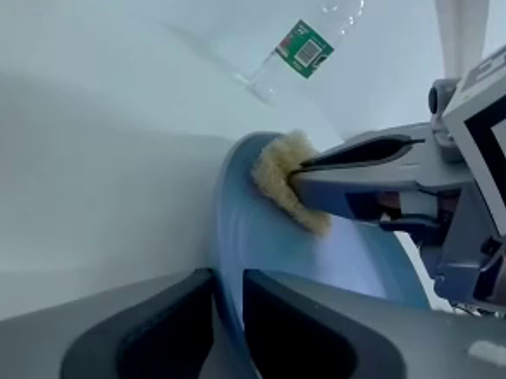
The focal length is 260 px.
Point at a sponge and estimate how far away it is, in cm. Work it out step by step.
Position in the image: (279, 176)
Opposite edges: (278, 136), (295, 221)
Size in the image = √((295 - 278)² + (221 - 136)²) = 87 px
Physical size ≈ 6.9 cm
Depth = focal length · physical size / size in the image = 260 · 6.9 / 87 = 20.6 cm
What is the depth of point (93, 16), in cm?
23.2
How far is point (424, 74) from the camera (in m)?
1.19
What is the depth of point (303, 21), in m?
0.32
